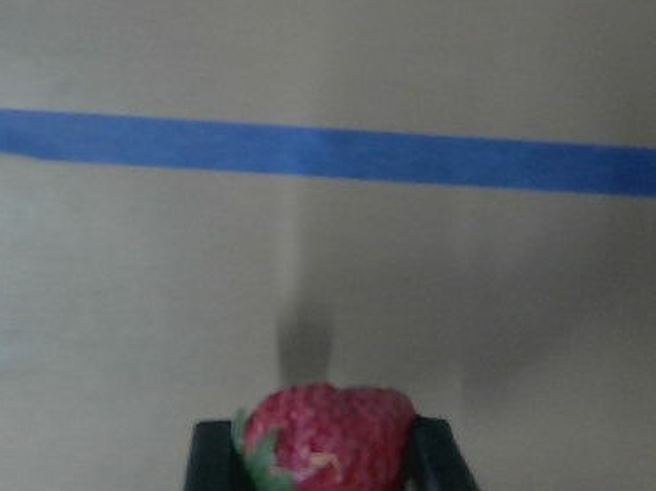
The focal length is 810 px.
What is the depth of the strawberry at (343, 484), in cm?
13.9
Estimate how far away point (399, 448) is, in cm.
14.4
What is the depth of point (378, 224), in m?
0.165
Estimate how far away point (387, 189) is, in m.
0.163
